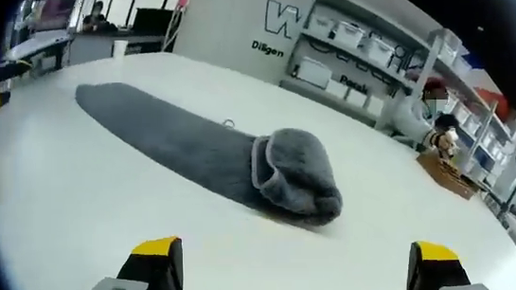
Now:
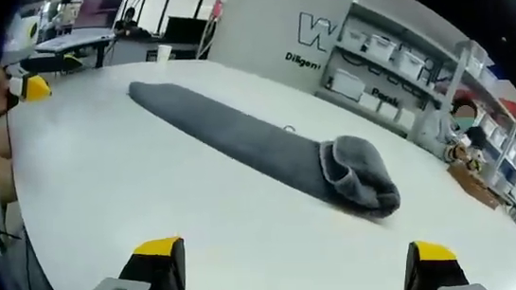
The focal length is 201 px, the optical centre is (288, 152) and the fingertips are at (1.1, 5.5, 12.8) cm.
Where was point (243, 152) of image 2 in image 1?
[168, 153]
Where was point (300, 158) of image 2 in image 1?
[230, 158]
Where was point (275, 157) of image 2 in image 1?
[200, 158]
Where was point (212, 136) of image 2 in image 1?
[141, 138]
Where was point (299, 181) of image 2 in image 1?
[222, 185]
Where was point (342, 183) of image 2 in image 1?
[266, 187]
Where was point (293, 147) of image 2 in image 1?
[225, 145]
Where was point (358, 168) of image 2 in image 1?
[292, 167]
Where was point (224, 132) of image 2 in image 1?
[156, 132]
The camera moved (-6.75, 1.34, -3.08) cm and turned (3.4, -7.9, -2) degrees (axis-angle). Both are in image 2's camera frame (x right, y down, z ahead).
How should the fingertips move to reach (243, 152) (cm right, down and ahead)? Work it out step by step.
Match in image 1: (168, 153)
Lens distortion: too large to triangulate
Depth by eye ≈ 30.3 cm
Right of the camera = (x - centre x) * depth / focal length = (243 - 288) * 30.3 / 201 = -6.8 cm
Down from the camera = (y - centre y) * depth / focal length = (152 - 152) * 30.3 / 201 = 0.0 cm
Offset = (right, down, depth) - fingertips = (-6.8, 0.0, 30.3) - (1.1, 5.5, 12.8) = (-7.9, -5.5, 17.5) cm
Is that point where the fingertips would close? no
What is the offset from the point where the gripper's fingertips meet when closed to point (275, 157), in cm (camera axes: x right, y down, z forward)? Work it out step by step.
Match in image 1: (200, 158)
Lens distortion: too large to triangulate
Depth by eye ≈ 31.8 cm
Right of the camera ≈ -2.2 cm
Down from the camera ≈ 0.9 cm
Offset = (right, down, depth) - fingertips = (-2.2, 0.9, 31.8) - (1.1, 5.5, 12.8) = (-3.3, -4.6, 19.0) cm
Is that point where the fingertips would close? no
